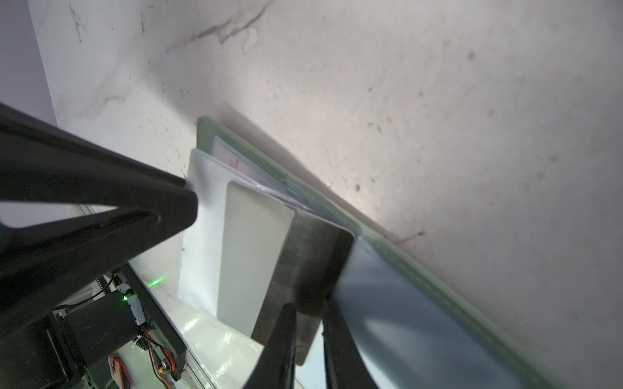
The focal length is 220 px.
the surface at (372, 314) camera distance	0.084 m
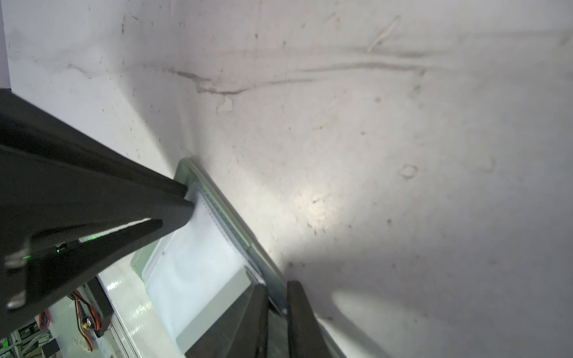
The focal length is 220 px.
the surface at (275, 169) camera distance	0.091 m
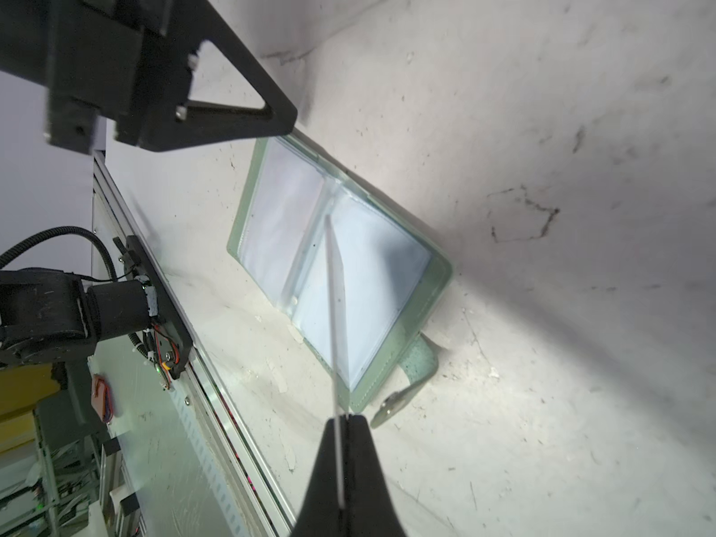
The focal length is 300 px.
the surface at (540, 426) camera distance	0.127 m
